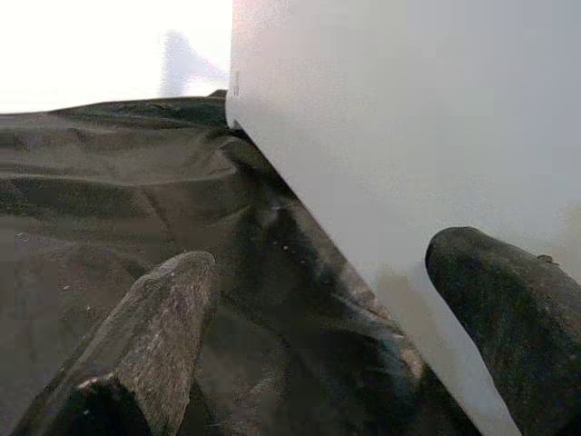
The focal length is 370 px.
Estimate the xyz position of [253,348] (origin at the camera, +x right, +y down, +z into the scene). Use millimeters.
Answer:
(-23, 71, 204)

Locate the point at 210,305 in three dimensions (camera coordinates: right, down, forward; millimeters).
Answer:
(-23, 23, 98)

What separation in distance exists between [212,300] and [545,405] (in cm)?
7.6

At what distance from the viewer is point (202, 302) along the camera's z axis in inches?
3.55

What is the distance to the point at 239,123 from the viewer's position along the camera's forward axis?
330mm

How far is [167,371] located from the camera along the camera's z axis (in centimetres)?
6.9

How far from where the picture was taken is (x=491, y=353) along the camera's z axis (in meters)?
0.08

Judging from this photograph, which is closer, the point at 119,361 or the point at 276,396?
the point at 119,361

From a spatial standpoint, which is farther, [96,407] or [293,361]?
[293,361]

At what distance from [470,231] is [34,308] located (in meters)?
0.20

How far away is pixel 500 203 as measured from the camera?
4.22 inches

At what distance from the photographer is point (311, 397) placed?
18.5 cm

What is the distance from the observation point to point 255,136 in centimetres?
28.3

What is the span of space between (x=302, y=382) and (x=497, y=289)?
0.14m

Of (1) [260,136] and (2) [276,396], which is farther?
(1) [260,136]

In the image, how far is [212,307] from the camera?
0.10 meters
